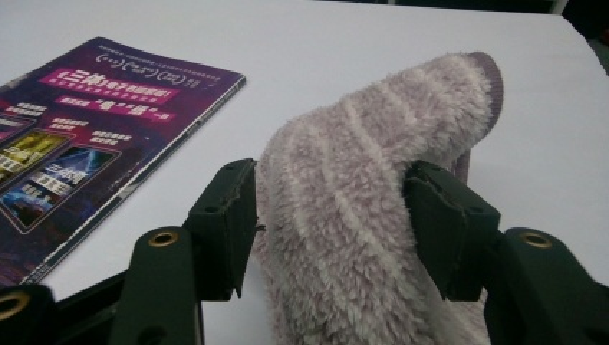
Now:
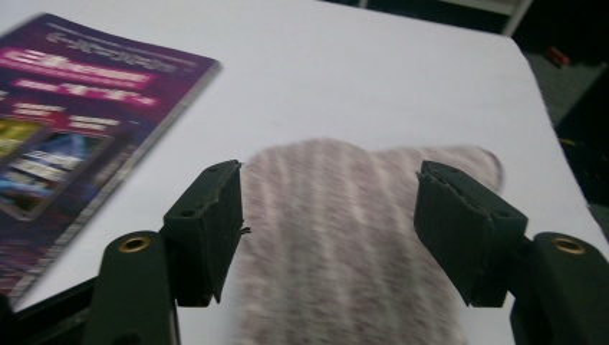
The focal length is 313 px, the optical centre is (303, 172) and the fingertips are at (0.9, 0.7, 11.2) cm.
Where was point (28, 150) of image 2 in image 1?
[47, 163]
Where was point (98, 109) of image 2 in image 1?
[118, 125]
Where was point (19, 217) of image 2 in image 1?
[21, 231]
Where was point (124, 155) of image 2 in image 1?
[128, 172]
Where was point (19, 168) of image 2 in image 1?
[36, 182]
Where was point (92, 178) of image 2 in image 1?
[92, 195]
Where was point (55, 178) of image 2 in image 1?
[60, 193]
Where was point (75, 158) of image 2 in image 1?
[82, 173]
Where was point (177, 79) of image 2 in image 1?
[198, 94]
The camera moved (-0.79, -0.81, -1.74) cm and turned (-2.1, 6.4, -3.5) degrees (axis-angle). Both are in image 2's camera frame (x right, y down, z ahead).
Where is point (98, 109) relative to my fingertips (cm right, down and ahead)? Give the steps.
In image 1: (118, 125)
Lens distortion: small
Without the rotation = (118, 125) rotated by (2.1, -6.4, 3.5) degrees = (70, 96)
Shift in x = 70 - 98 = -28 px
Pixels from centre = 70 - 303 = -233 px
Depth = (focal length * move right - pixels from centre * move ahead) / shift = (313 * (-0.79) - (-233) * (-1.74)) / (-28) = (-247.27 - 405.42) / (-28) = -652.69 / (-28) = 23.3 cm
Right of the camera = (x - centre x) * depth / focal length = (98 - 303) * 23.3 / 313 = -15.3 cm
Down from the camera = (y - centre y) * depth / focal length = (109 - 172) * 23.3 / 313 = -4.7 cm
Offset = (right, down, depth) - fingertips = (-15.3, -4.7, 23.3) - (0.9, 0.7, 11.2) = (-16.2, -5.4, 12.1) cm
Between the fingers? no
